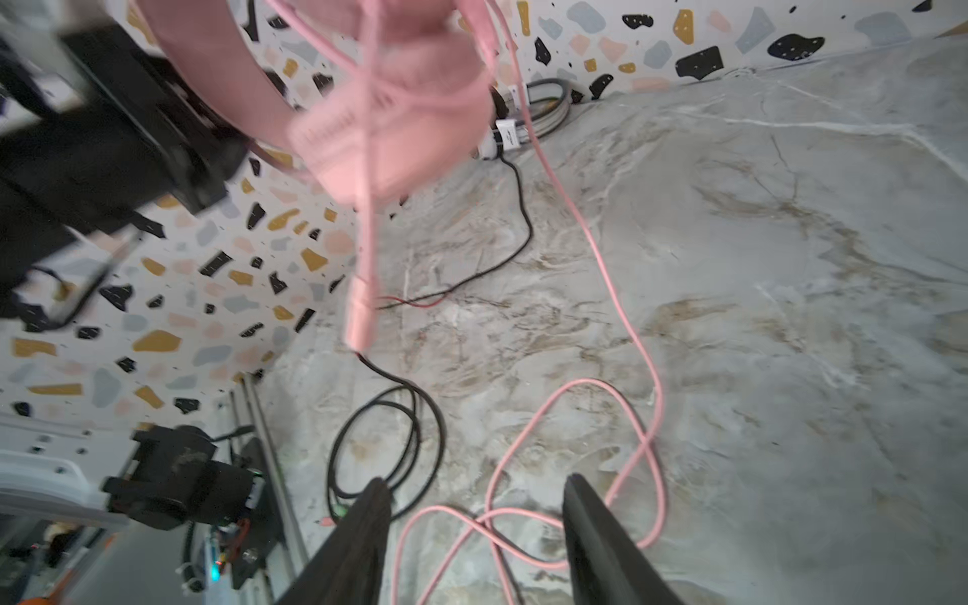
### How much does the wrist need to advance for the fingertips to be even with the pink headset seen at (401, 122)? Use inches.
3.5 in

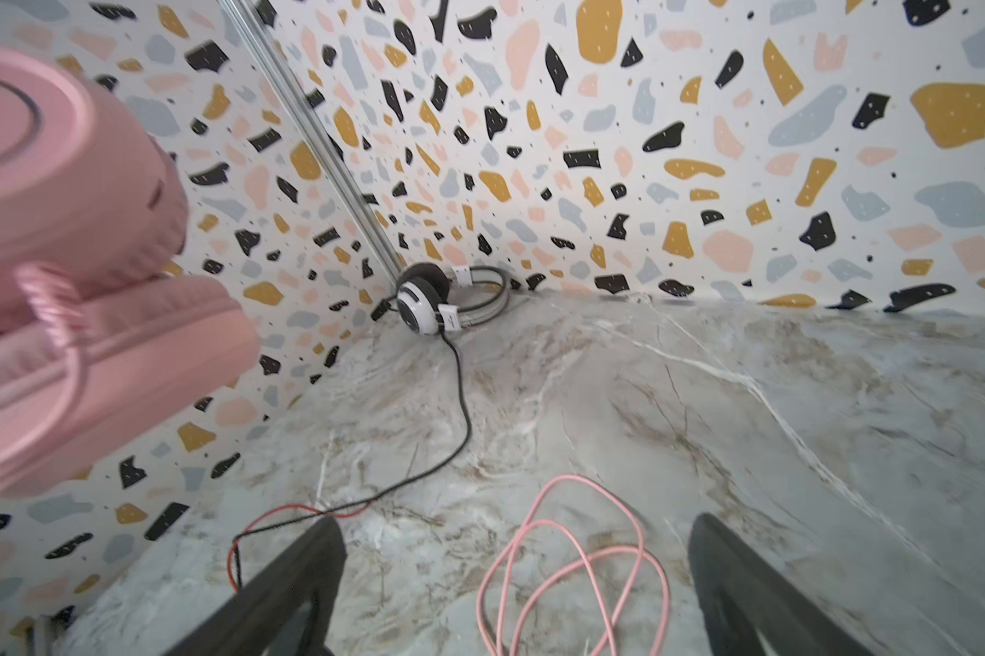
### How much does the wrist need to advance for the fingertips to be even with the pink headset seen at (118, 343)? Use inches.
2.1 in

